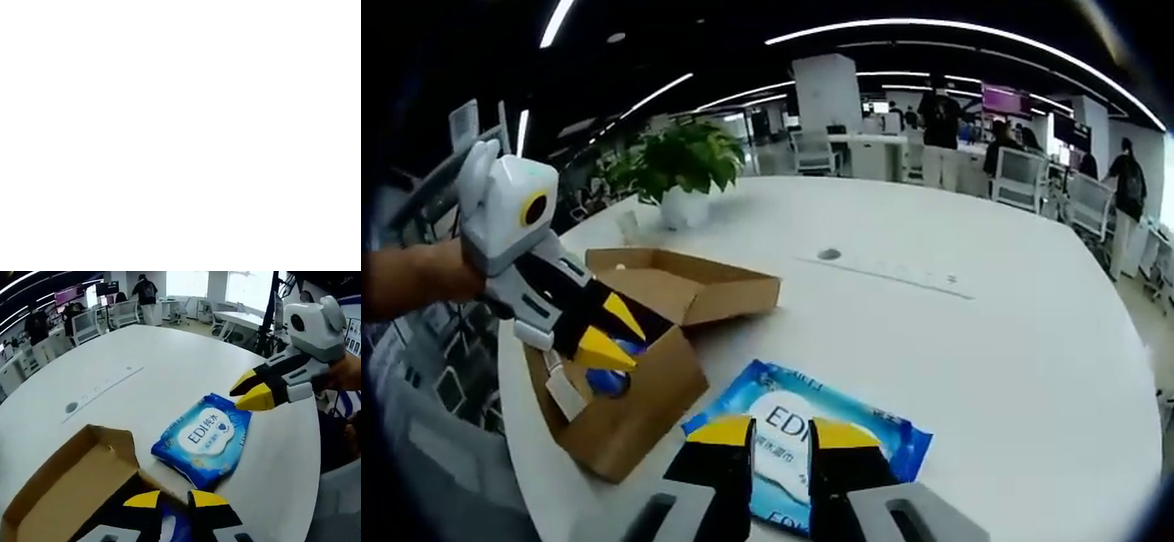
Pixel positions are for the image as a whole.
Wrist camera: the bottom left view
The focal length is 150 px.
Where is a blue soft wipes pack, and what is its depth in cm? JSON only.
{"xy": [203, 437], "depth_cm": 23.3}
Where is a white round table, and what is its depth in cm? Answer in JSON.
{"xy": [122, 363], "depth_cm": 45.8}
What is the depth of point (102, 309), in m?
2.52
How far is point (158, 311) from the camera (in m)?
3.00
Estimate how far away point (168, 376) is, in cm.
39.9
